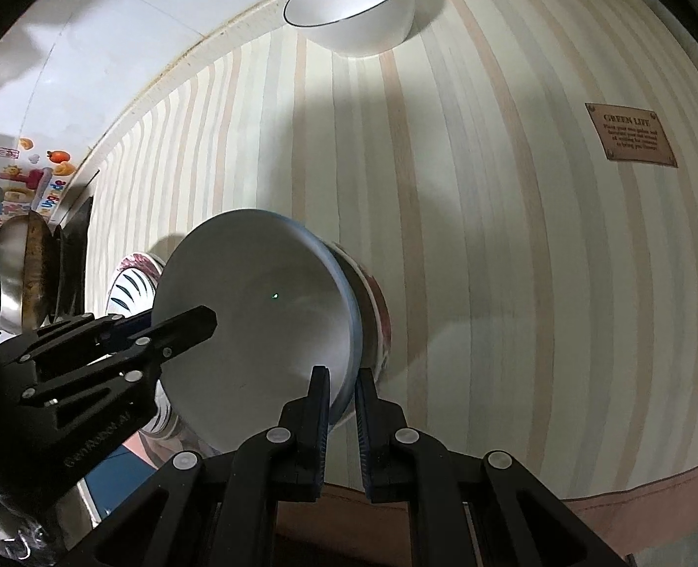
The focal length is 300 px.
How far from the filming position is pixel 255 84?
26.6 centimetres

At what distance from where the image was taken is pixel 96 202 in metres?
0.452

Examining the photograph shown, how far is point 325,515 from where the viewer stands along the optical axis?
0.210 m

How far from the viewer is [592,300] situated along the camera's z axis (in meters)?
0.144

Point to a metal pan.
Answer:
[22, 279]

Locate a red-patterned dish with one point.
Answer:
(375,308)

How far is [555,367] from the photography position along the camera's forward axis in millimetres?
152

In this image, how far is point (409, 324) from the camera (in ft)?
0.635

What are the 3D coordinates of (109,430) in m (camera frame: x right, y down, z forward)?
(-0.078, 0.047, 0.068)

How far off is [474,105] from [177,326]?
9.20 inches

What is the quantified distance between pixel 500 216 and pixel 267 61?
28.6 cm

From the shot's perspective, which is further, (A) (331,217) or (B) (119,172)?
(B) (119,172)

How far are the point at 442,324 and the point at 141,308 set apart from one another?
318 millimetres

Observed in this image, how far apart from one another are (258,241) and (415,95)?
0.161 metres

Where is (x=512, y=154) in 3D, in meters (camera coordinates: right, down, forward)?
(0.108, -0.087, 0.168)

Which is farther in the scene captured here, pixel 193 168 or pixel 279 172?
pixel 193 168

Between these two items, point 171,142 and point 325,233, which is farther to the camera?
point 171,142

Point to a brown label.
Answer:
[631, 133]

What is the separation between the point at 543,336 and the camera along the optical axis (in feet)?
0.516

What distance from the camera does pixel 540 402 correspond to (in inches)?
6.08
